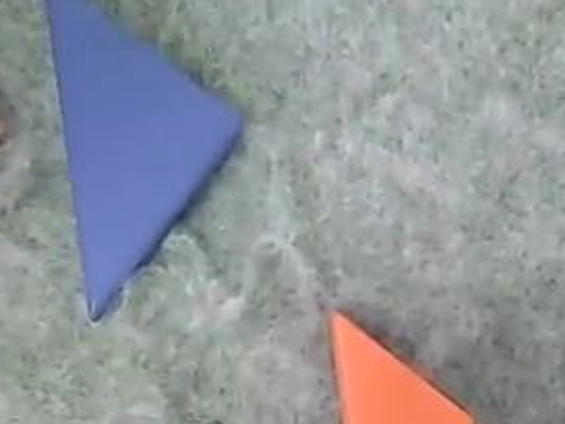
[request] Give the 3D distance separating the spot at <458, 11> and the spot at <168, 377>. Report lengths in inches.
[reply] ~3.8in
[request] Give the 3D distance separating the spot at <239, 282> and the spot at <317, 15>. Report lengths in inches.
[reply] ~2.3in
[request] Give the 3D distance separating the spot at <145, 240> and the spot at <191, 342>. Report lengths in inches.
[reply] ~0.9in
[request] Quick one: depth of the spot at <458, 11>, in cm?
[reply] ~20.1cm
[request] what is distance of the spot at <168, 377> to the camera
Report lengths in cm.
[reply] ~18.4cm
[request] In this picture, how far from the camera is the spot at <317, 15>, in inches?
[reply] ~7.8in
